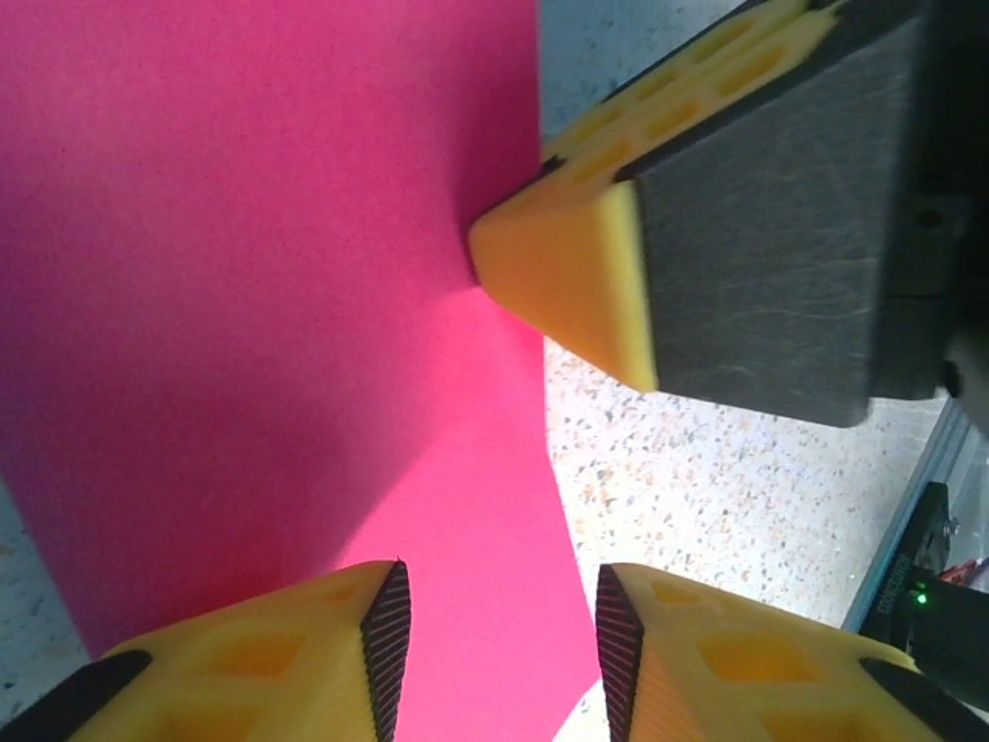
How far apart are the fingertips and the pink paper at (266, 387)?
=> 50 mm
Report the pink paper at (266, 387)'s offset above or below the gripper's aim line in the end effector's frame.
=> up by 26 mm
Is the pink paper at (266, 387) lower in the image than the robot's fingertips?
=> no
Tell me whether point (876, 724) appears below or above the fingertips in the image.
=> below
